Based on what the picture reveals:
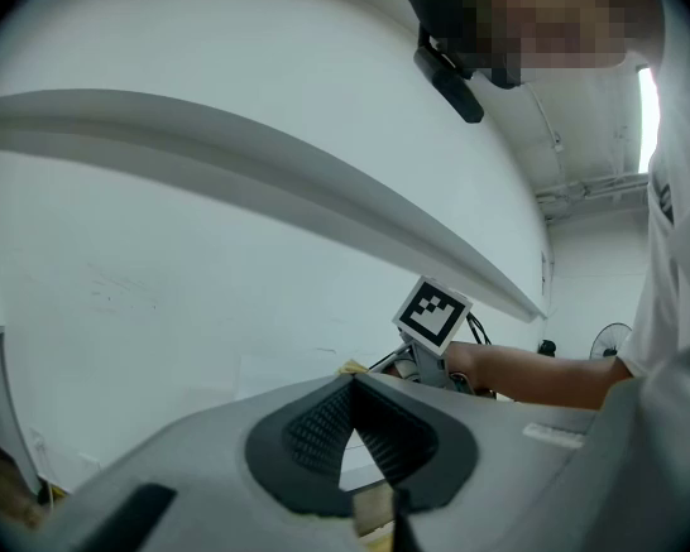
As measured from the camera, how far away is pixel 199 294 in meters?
0.423

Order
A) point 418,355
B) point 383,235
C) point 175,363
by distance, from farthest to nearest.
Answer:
point 383,235, point 175,363, point 418,355

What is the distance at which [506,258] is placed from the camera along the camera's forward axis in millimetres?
943

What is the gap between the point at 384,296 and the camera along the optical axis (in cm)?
70.9

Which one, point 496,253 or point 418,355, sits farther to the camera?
point 496,253

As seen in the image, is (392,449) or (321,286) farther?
(321,286)

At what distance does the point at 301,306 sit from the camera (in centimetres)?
55.6

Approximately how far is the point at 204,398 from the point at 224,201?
1.816 feet

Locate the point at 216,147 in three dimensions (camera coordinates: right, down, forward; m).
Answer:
(-0.379, -0.389, 0.446)

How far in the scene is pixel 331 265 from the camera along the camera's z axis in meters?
0.615

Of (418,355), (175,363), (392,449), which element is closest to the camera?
(392,449)

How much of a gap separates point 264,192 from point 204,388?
0.587m

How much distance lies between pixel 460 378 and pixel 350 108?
2.277 ft

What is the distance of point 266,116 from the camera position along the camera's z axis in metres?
0.362

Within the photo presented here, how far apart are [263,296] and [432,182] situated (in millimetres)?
680

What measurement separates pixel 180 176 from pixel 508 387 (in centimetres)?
81.3

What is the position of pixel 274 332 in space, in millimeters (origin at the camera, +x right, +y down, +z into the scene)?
(-200, 162, 511)

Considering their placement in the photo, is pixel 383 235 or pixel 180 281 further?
pixel 383 235

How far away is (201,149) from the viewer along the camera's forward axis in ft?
1.427

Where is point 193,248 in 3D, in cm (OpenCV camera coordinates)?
(-39.7, -7.7, 42.5)

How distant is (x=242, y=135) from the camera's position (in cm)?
40.1

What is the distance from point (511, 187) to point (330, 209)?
4.828 ft

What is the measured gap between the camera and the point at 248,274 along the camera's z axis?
1.609ft
